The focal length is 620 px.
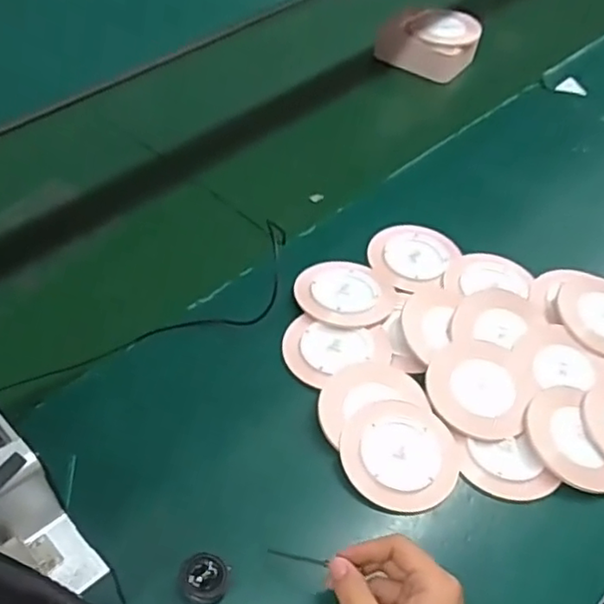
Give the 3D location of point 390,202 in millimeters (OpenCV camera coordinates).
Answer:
(106, -118, 827)

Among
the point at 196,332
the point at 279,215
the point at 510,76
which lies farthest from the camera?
the point at 510,76

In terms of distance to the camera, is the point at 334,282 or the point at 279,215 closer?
the point at 334,282

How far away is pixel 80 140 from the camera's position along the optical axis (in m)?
0.787

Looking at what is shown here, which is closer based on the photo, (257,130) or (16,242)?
(16,242)

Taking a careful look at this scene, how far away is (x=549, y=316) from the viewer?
25.58 inches

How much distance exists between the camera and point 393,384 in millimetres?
571

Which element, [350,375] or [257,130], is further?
[257,130]

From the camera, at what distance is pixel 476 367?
59.2 centimetres

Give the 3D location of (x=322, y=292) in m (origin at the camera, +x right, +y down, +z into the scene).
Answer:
(0.018, -0.006, 0.641)

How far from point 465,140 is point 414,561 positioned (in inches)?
24.21

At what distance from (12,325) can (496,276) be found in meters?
0.496

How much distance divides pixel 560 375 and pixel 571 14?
102.6cm

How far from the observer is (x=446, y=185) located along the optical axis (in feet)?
2.869

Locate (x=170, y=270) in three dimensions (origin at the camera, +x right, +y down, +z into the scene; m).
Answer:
(-0.146, -0.032, 0.686)

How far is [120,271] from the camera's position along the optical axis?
664 mm

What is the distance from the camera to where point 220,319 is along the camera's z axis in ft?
2.007

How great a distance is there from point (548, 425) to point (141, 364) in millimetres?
371

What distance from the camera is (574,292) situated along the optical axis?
2.197 feet

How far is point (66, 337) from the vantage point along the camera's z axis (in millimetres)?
602

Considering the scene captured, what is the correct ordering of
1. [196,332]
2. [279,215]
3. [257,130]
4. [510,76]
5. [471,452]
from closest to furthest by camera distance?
1. [471,452]
2. [196,332]
3. [279,215]
4. [257,130]
5. [510,76]

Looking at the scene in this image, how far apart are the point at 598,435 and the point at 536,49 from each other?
0.962 m

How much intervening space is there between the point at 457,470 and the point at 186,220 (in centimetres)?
40.5
